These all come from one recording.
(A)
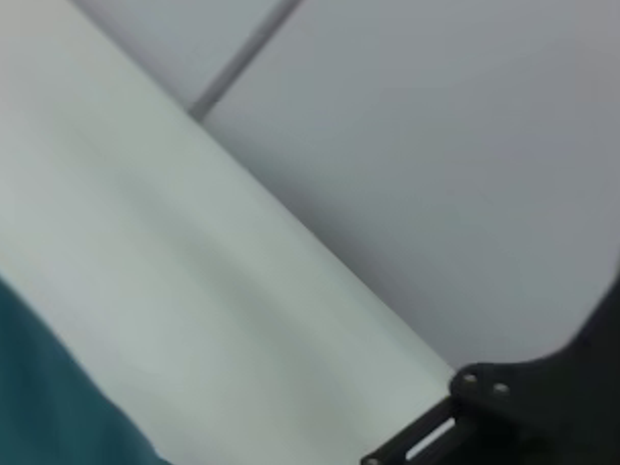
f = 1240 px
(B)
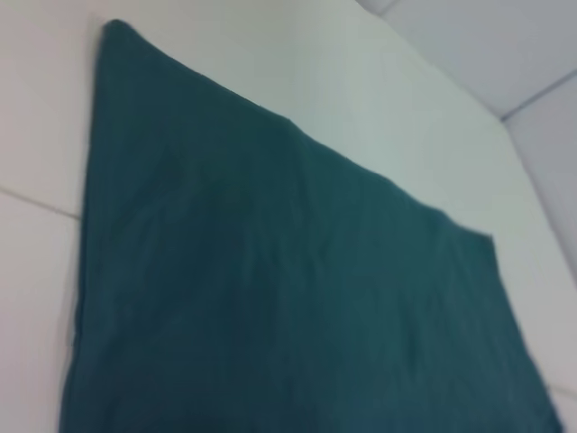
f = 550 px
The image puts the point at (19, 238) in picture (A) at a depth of 502 millimetres.
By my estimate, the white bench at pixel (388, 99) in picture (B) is 705 millimetres from the camera.
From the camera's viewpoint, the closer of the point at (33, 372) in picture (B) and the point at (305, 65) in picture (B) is the point at (33, 372) in picture (B).
